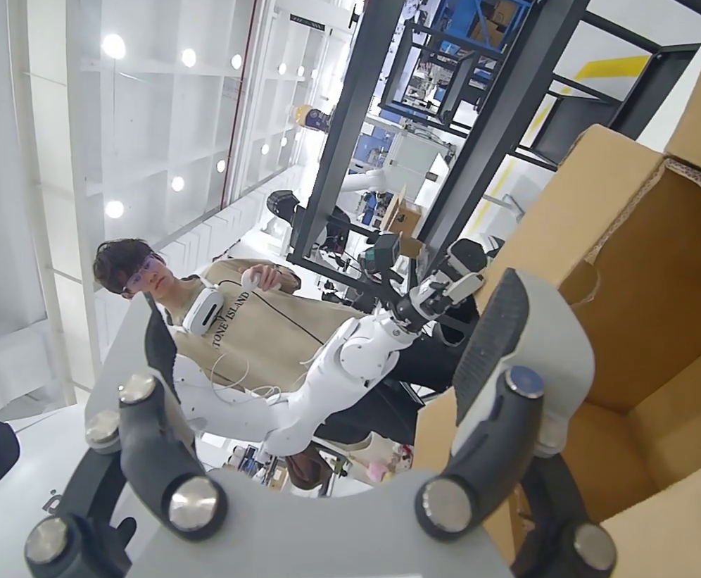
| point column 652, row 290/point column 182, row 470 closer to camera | Point column 182, row 470 |
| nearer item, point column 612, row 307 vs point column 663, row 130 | Point column 612, row 307 |
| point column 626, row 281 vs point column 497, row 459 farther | Point column 626, row 281 |
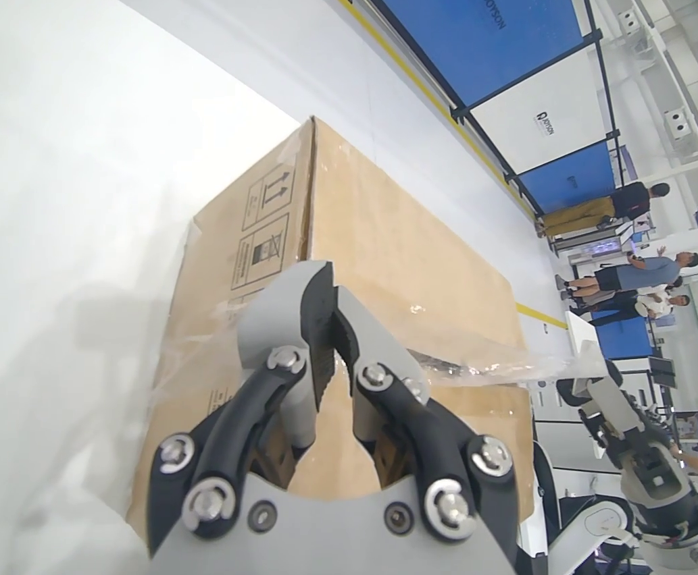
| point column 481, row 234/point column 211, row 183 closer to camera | Point column 211, row 183 |
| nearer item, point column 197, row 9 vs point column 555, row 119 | Point column 197, row 9 |
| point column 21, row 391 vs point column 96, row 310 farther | Point column 96, row 310 |
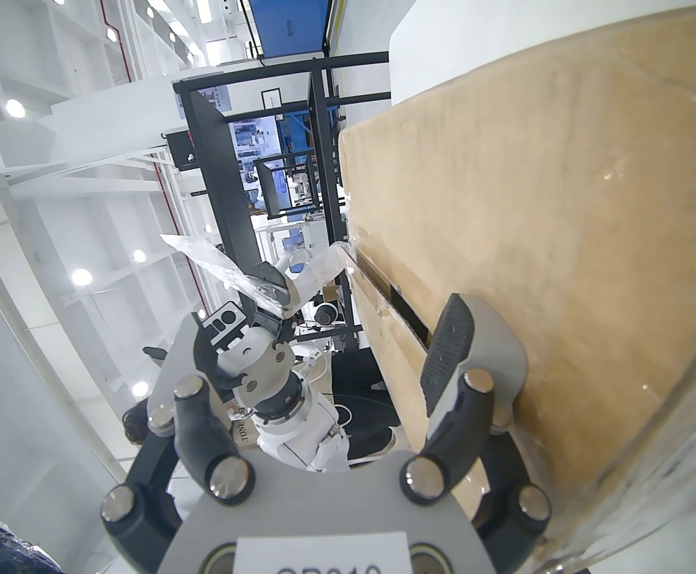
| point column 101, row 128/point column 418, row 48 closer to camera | Point column 418, row 48 |
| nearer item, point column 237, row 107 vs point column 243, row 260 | Point column 243, row 260 |
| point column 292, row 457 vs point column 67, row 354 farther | Point column 67, row 354 |
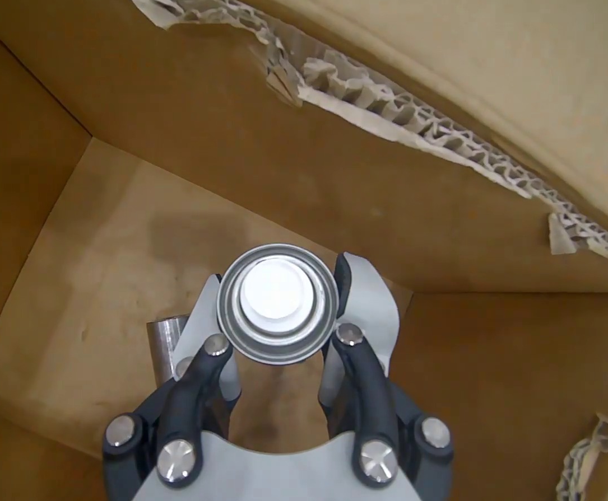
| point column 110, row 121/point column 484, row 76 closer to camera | Point column 484, row 76 |
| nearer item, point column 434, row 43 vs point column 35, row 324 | Point column 434, row 43 |
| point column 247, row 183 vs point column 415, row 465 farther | Point column 247, row 183 |
